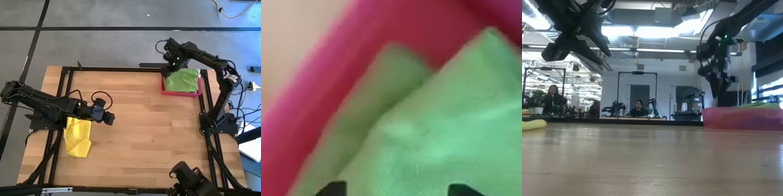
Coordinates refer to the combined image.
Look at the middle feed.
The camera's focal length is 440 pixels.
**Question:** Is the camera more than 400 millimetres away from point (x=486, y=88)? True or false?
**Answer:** false

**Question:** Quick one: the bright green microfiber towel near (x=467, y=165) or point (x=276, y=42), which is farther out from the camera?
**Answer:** point (x=276, y=42)

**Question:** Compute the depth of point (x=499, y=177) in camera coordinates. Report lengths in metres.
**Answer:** 0.162 metres

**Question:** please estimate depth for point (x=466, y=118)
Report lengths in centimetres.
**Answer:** 15.7 centimetres

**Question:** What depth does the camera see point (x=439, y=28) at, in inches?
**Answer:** 7.5 inches

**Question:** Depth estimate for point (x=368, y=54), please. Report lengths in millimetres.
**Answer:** 191 millimetres

